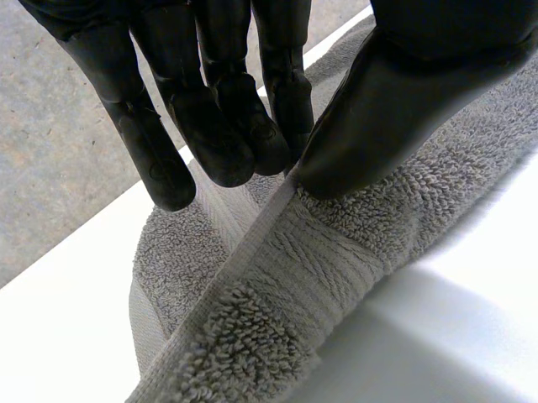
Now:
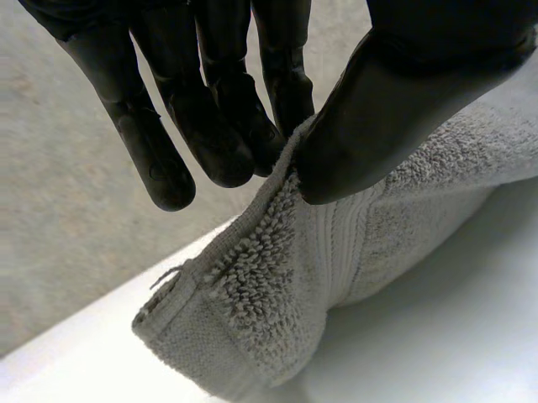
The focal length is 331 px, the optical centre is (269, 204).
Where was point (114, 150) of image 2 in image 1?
[45, 53]
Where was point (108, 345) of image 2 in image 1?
[83, 276]
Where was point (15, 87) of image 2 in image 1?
out of view
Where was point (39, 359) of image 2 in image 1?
[11, 304]
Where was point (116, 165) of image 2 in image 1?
[52, 73]
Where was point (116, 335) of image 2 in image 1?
[91, 265]
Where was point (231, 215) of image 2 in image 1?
hidden
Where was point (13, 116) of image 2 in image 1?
out of view
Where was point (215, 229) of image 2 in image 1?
hidden
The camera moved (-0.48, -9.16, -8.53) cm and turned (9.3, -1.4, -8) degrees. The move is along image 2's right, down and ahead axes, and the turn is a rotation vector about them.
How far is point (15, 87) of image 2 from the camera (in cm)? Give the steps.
Match in image 1: out of view, so can't triangulate
Depth ≈ 56.3 cm
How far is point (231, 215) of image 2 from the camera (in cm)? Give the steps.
Match in image 1: hidden, so can't triangulate
Depth ≈ 77.1 cm
